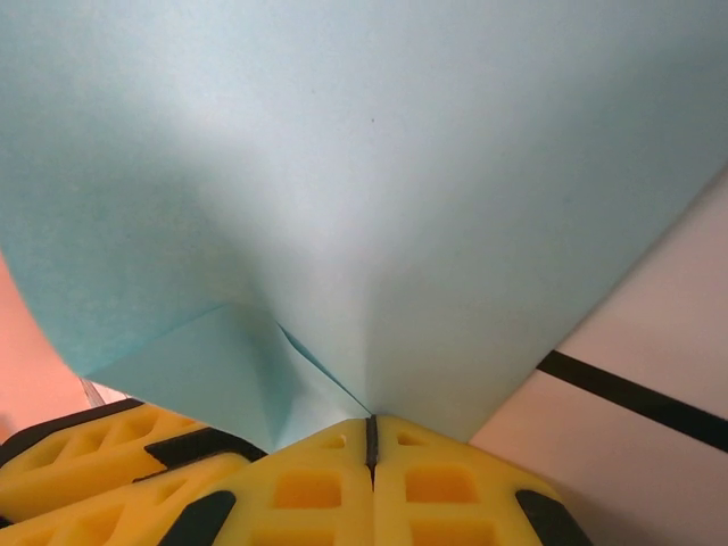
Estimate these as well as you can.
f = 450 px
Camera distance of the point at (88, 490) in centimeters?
Roughly 10.1 centimetres
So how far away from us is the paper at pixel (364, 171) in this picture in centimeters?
Roughly 6.8 centimetres
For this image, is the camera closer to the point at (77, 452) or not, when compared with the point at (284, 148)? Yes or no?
No
